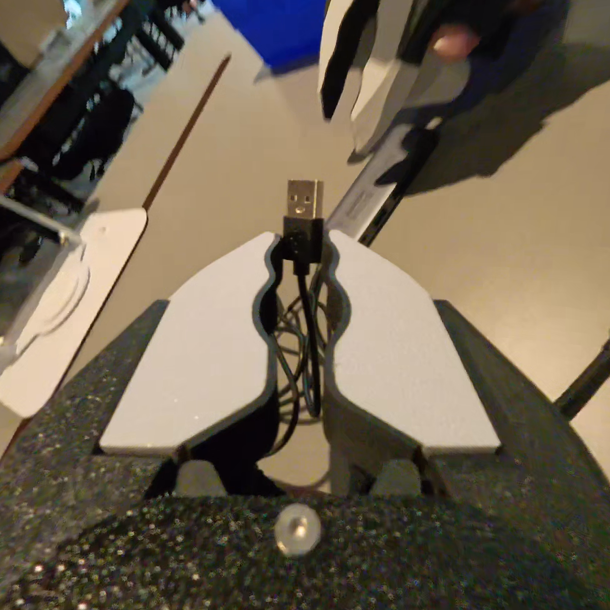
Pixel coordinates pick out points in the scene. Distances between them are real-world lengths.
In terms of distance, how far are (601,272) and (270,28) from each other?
365 mm

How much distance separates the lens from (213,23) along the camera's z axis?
23.46 inches

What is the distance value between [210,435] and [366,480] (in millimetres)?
133

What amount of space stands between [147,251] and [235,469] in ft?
1.129

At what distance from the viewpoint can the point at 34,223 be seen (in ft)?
5.288

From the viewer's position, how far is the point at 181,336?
86mm

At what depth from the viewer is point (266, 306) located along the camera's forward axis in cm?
9.9

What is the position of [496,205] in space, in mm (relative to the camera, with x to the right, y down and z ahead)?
(103, -55, 203)

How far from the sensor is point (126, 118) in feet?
6.404

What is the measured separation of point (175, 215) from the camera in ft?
1.246

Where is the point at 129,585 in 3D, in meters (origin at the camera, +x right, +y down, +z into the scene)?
(-0.021, 0.032, 0.048)

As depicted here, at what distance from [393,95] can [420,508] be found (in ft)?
0.626

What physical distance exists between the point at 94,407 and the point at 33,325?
16.99 inches

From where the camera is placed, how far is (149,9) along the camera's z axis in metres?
1.682

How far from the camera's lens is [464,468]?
0.065 meters

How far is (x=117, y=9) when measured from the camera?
1.522m

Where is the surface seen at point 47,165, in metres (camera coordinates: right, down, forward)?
(-1.343, -0.739, 1.923)

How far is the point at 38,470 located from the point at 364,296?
0.073 metres
